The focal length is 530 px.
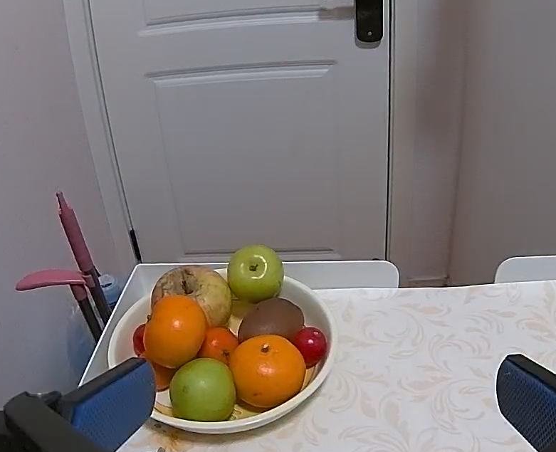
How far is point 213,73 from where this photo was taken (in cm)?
131.3

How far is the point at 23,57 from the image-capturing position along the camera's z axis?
106.1 centimetres

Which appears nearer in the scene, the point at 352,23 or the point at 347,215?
the point at 352,23

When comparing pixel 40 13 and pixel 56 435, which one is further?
pixel 40 13

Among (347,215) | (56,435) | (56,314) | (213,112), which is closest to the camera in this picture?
(56,435)

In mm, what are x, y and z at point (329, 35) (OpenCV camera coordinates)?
(119, -464, 1239)

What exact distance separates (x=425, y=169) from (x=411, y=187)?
0.067 metres

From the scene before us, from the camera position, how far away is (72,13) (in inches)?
48.59

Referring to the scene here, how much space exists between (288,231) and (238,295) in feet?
3.492

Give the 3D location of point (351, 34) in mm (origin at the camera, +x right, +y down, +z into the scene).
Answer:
(172, -469, 1234)

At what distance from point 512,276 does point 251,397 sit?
30.4 cm

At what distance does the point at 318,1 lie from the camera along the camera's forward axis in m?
1.199

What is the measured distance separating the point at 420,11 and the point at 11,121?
0.975m

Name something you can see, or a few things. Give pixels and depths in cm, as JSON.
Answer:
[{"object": "white bowl", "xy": [315, 378], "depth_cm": 39.9}, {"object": "small red fruit", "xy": [310, 344], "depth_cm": 43.3}, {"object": "brown kiwi", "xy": [270, 319], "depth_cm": 45.6}]

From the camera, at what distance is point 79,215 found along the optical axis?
1372 millimetres

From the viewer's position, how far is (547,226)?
783 mm

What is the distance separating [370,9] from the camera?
1182 millimetres

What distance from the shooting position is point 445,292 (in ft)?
1.717
